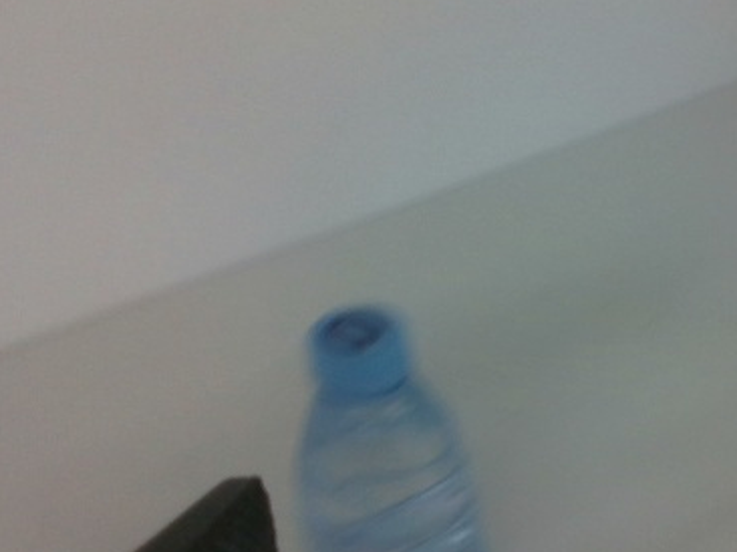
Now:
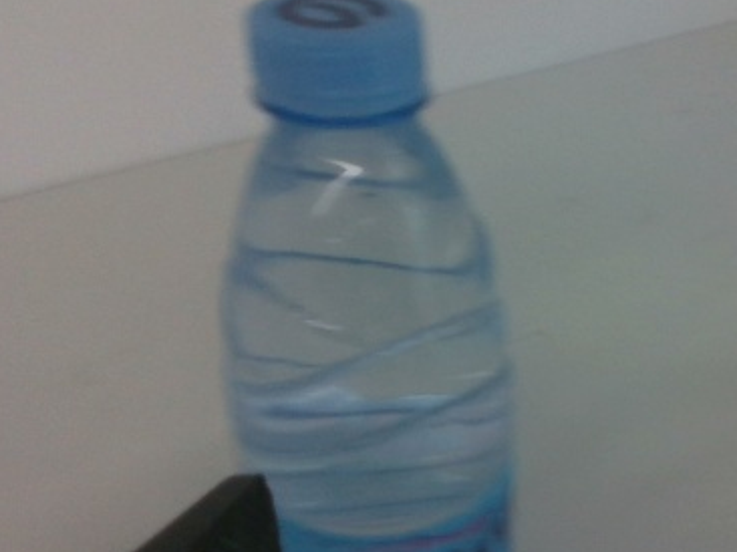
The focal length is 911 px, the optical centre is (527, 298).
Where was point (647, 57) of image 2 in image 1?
[620, 144]
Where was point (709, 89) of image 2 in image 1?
[670, 176]
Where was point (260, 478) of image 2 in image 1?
on the gripper
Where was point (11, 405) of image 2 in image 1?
[143, 515]
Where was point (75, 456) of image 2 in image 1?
out of view
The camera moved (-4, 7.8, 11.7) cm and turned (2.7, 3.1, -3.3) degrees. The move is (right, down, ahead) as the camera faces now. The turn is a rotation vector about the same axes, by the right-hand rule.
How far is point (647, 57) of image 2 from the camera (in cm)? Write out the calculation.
Same point in image 1: (620, 144)
Lens distortion: small
Without the rotation = (620, 144) rotated by (-2.7, -3.1, 3.3) degrees = (577, 193)
Disparity in y = 193 − 57 = 136 px
Pixels from centre = 193 − 298 = -105 px
Depth = (focal length × move down − pixels from centre × move ahead) / disparity = (911 × 7.8 − (-105) × 11.7) / 136 = (7105.8 − (-1228.5)) / 136 = 8334.3 / 136 = 61.3 cm
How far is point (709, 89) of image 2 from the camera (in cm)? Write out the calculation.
Same point in image 1: (670, 176)
Lens distortion: small
Without the rotation = (670, 176) rotated by (-2.7, -3.1, 3.3) degrees = (625, 227)
Disparity in y = 227 − 89 = 138 px
Pixels from centre = 227 − 298 = -71 px
Depth = (focal length × move down − pixels from centre × move ahead) / disparity = (911 × 7.8 − (-71) × 11.7) / 138 = (7105.8 − (-830.7)) / 138 = 7936.5 / 138 = 57.5 cm
